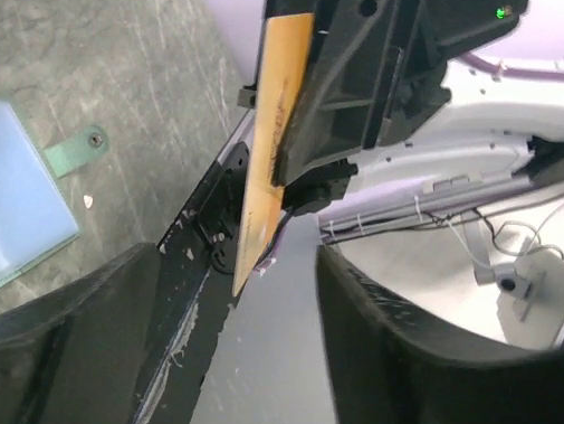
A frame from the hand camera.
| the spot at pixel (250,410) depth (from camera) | 45.2 cm |
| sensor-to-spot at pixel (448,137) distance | 44.7 cm |
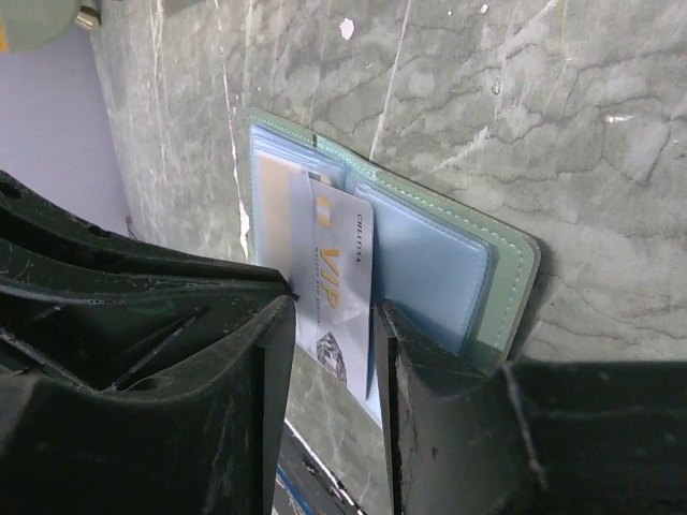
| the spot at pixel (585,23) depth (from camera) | 8.2 cm |
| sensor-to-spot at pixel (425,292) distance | 13.0 cm |
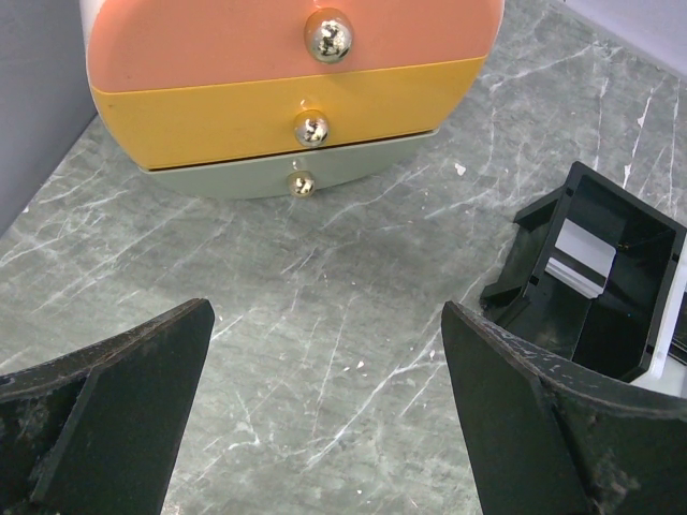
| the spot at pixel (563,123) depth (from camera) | 47.2 cm |
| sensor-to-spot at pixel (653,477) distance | 5.6 cm |
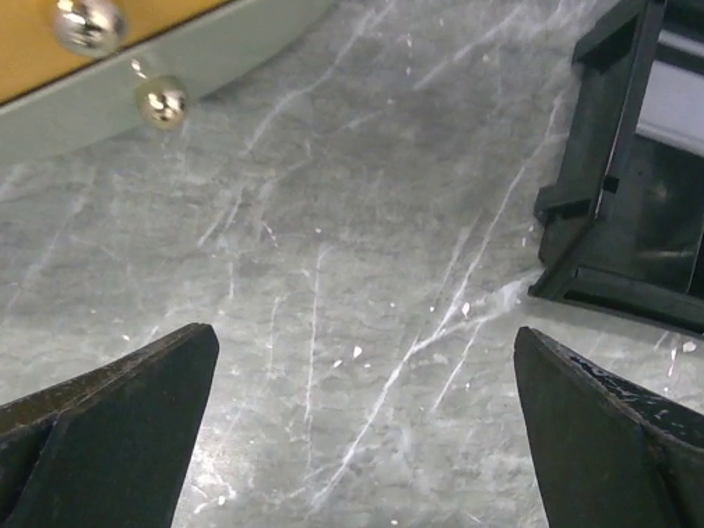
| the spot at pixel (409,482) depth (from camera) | 31.4 cm |
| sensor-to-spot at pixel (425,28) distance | 31.3 cm |
